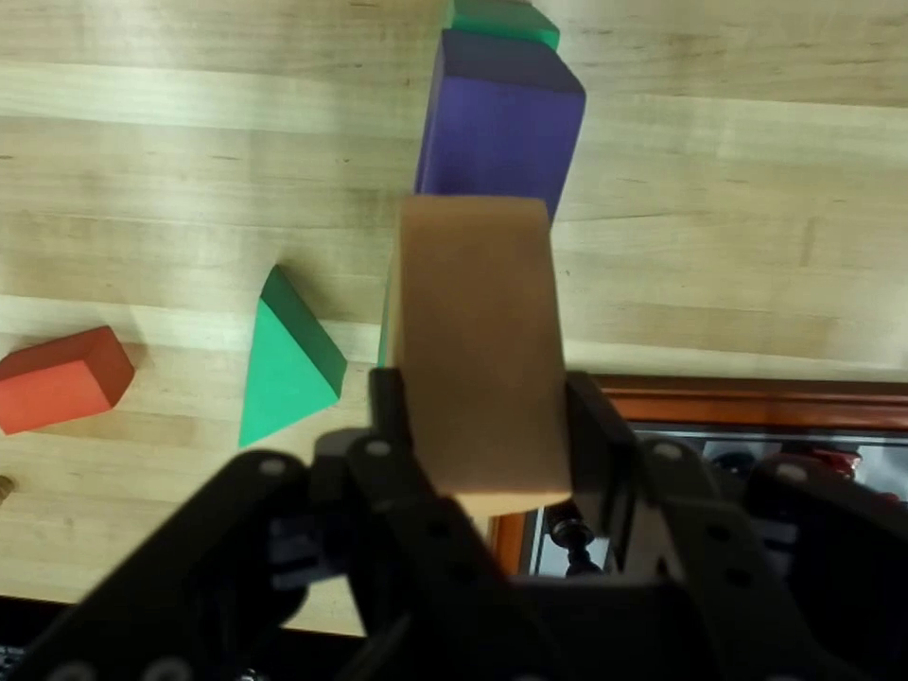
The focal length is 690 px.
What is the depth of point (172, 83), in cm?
33.2
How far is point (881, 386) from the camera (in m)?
0.374
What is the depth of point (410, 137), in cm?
33.3
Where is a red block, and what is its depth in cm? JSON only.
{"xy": [46, 390], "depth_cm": 38.9}
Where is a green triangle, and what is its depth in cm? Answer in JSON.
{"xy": [284, 378], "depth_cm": 36.7}
